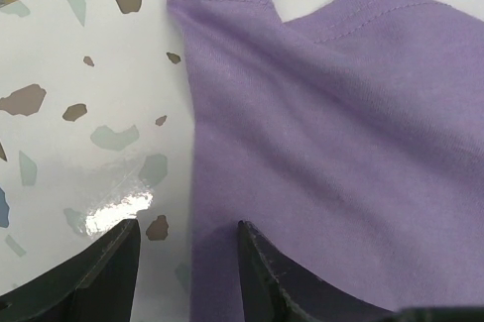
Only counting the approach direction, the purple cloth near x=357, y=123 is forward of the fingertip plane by 3.0 cm.
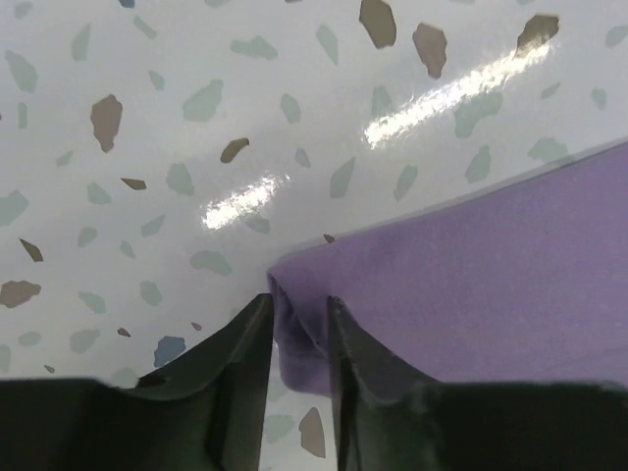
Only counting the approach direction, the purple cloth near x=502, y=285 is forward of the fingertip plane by 1.2 cm.
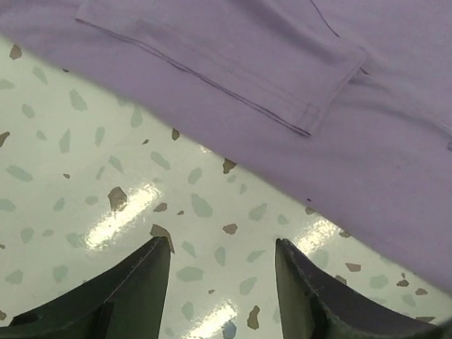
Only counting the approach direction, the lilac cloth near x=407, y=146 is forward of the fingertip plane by 13.5 cm.
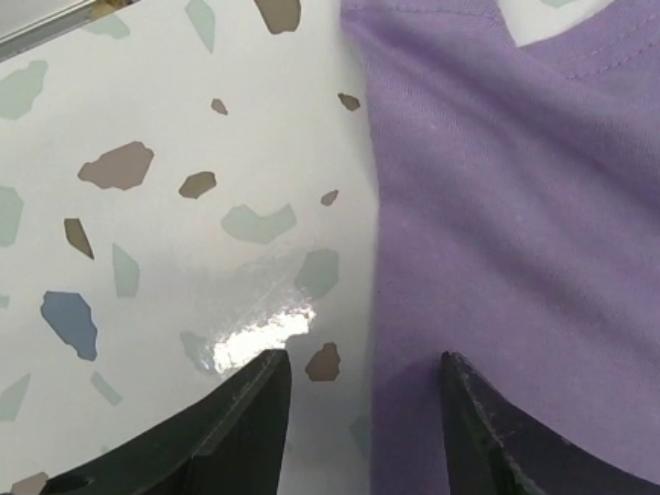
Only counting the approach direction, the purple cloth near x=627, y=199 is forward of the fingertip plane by 3.1 cm.
